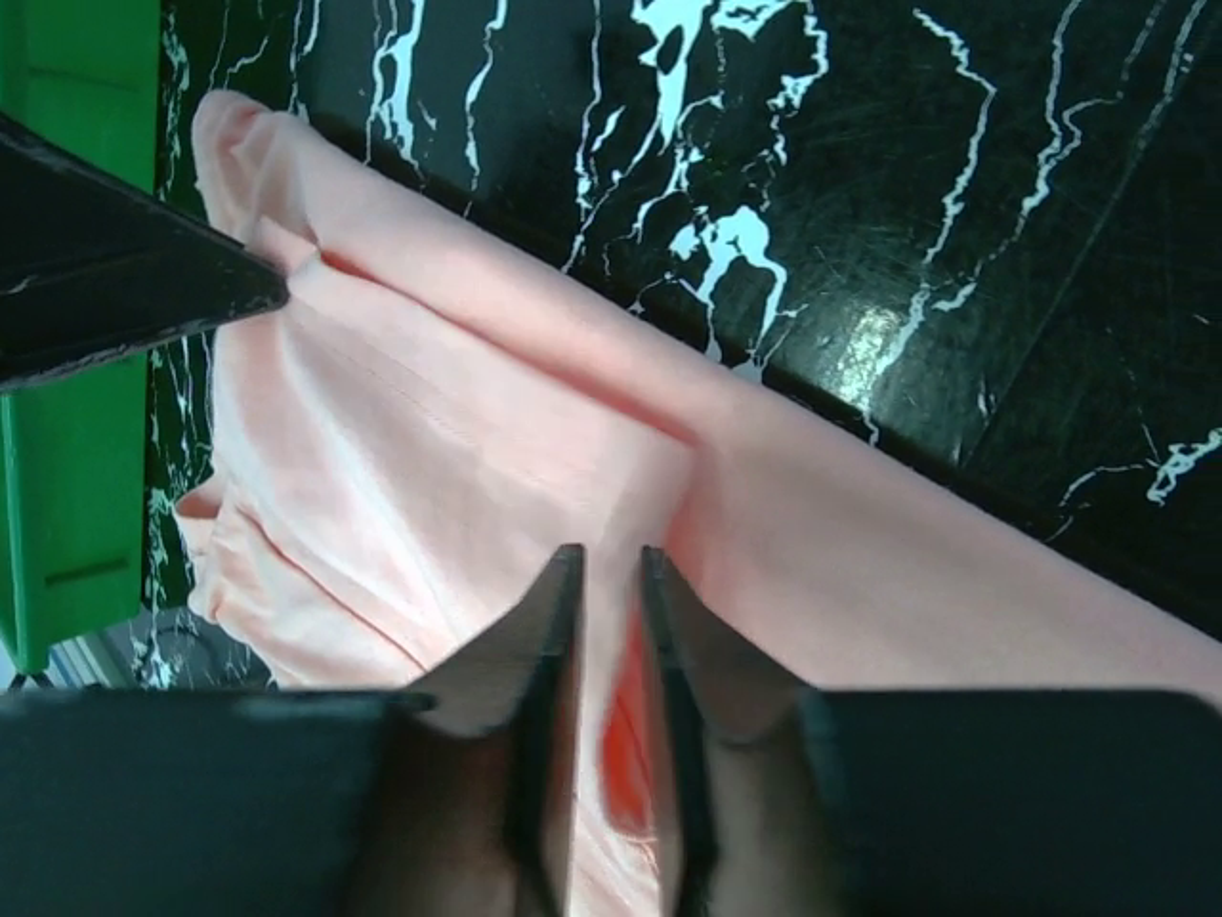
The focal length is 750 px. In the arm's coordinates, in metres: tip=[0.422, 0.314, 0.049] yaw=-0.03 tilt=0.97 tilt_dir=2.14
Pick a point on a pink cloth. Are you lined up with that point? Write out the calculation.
Pink cloth: at (447, 415)
Going straight down, the gripper lands at: (675, 543)
Error right in the picture: about -0.069 m
Error up in the picture: about 0.027 m
Picture right, in the arm's axes = (cos(yaw), sin(yaw)) = (cos(-0.03), sin(-0.03)) = (1.000, -0.030)
Picture up, in the arm's axes = (-sin(yaw), cos(yaw)) = (0.030, 1.000)
Move = error right * picture right + error up * picture up = -0.069 * (1.000, -0.030) + 0.027 * (0.030, 1.000) = (-0.068, 0.029) m
Target = tip + move = (0.422, 0.314) + (-0.068, 0.029) = (0.354, 0.343) m
Distance to move = sqrt((-0.068)^2 + 0.029^2) = 0.074 m
Lined up (within 0.02 m)? 0.074 >= 0.02, so no
